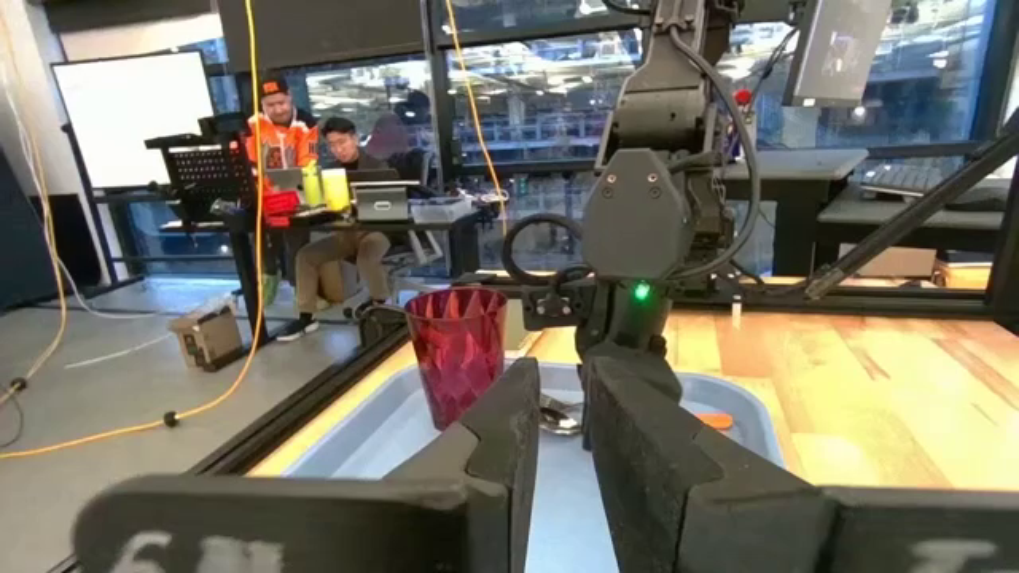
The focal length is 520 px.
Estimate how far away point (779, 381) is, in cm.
52.1
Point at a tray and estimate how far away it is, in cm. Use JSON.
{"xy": [387, 430], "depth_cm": 46.0}
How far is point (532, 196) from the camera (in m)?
3.526
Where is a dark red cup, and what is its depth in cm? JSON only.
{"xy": [451, 352], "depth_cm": 43.6}
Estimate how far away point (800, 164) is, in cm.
121.5
